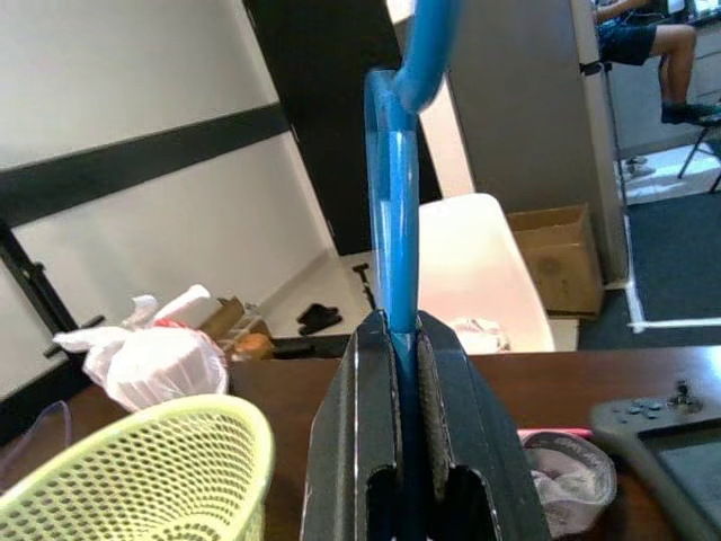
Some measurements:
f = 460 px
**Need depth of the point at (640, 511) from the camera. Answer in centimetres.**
30.2 centimetres.

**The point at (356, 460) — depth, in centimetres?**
6.4 centimetres.

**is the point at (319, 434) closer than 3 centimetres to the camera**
No.

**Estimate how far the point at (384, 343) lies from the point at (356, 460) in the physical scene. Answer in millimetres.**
26 millimetres.

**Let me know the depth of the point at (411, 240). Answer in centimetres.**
9.1 centimetres.

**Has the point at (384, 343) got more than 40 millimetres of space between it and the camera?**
Yes.

